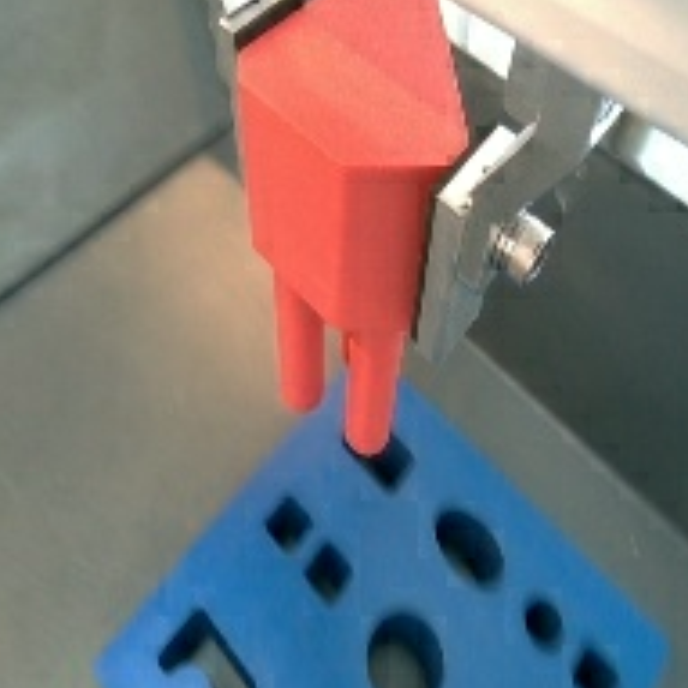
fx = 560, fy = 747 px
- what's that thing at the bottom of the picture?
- a blue board with cut-out holes
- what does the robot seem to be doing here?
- inserting a pegged part into a board
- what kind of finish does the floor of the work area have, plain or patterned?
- plain
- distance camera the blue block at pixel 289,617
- 31.5 cm
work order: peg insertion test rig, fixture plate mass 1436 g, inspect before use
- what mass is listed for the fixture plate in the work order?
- 1436 g
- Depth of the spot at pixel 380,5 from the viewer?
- 13.8 cm
